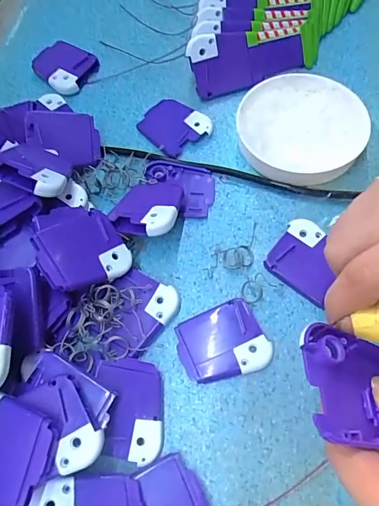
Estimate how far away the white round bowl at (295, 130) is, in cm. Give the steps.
Edge pixels: (236, 129), (371, 129)
True span ≈ 11.6 cm
Span in pixels = 371 - 236 = 135 px
Focal length ≈ 390 px
Depth = focal length * true span / span in pixels = 390 * 11.6 / 135 = 33.5 cm
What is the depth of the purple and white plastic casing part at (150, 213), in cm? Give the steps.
Edge pixels: (108, 214), (178, 214)
True span ≈ 5.5 cm
Span in pixels = 178 - 108 = 70 px
Depth = focal length * true span / span in pixels = 390 * 5.5 / 70 = 30.6 cm
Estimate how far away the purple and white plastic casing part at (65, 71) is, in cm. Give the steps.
Edge pixels: (45, 47), (85, 83)
True span ≈ 5.5 cm
Span in pixels = sqrt((85 - 45)^2 + (83 - 47)^2) = 54 px
Depth = focal length * true span / span in pixels = 390 * 5.5 / 54 = 39.7 cm
